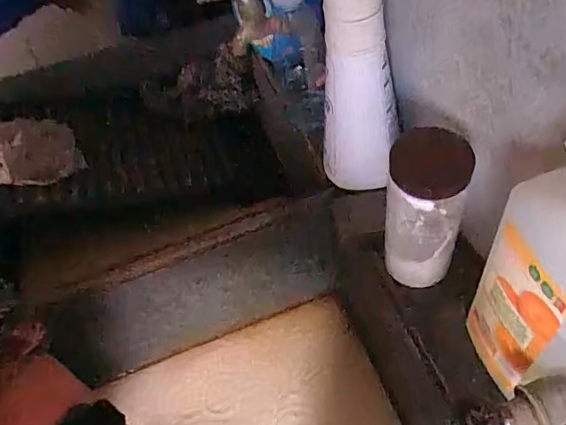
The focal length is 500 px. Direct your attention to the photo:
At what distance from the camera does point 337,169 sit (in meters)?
0.516

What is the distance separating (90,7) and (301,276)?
0.480 m

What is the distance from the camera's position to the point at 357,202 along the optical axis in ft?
1.718

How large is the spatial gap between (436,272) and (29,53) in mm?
649

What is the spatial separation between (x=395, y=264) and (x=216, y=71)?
0.424 m

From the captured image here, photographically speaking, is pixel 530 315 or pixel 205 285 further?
pixel 205 285

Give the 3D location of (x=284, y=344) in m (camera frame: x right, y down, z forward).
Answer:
(0.003, 0.166, 0.634)

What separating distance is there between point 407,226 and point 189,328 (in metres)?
0.332

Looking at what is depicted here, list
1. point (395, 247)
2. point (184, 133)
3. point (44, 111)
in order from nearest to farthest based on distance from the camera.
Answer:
point (395, 247) → point (44, 111) → point (184, 133)

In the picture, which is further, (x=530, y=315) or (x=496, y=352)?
(x=496, y=352)

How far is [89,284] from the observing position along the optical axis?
52.4cm

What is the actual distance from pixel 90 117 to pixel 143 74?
0.118 metres

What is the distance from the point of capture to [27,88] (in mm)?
778

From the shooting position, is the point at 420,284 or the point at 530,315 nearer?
the point at 530,315

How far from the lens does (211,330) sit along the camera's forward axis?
629 millimetres

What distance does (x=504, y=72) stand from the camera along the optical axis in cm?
34.0

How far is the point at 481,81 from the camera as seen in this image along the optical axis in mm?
365

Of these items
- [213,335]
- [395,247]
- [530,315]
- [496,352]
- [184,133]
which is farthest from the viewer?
[184,133]

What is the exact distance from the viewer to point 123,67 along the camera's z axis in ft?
2.489

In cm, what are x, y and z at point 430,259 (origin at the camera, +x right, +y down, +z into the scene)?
(12.7, 4.1, 41.9)

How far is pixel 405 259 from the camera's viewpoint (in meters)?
0.427

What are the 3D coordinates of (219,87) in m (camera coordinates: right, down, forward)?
(-0.092, -0.184, 0.753)

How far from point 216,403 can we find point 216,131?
42.2 centimetres
